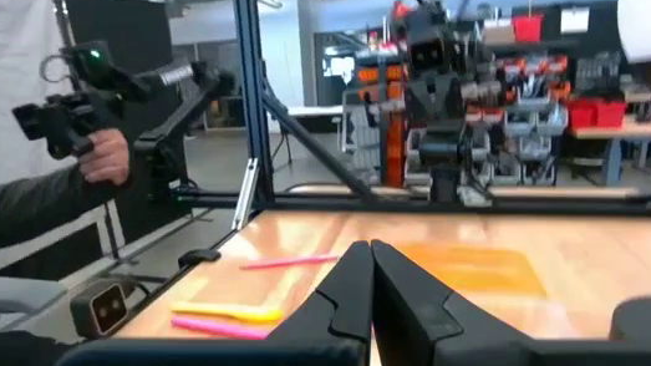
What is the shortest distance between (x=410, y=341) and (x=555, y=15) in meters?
4.259

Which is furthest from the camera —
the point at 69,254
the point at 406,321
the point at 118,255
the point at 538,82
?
the point at 118,255

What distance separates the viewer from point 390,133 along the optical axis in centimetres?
254.2

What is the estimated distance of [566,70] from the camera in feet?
6.523

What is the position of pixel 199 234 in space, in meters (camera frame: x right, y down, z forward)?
(-0.911, 0.375, 2.924)

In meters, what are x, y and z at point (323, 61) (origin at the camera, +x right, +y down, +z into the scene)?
(-0.027, -1.348, 4.495)

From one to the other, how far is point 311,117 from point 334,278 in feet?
13.571

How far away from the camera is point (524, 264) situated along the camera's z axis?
50.7cm

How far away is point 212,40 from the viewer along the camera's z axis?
449.9 cm

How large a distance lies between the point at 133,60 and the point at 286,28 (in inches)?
85.82

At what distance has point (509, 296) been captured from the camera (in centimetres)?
43.7

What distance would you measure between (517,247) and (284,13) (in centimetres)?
441.3

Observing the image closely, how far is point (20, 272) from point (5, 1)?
130.9 cm

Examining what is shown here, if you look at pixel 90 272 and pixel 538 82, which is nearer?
pixel 538 82

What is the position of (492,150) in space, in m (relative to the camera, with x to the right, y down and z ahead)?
(0.896, -0.177, 2.154)

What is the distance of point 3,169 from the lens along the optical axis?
1914mm

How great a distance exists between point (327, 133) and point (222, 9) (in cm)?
184.4

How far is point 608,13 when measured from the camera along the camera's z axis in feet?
11.038

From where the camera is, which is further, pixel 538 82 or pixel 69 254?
pixel 69 254

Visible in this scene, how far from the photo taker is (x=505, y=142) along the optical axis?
2.102 meters

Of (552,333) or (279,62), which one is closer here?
(552,333)

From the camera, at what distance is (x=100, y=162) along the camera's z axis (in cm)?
54.1

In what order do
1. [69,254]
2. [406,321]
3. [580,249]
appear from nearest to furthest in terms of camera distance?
[406,321], [580,249], [69,254]
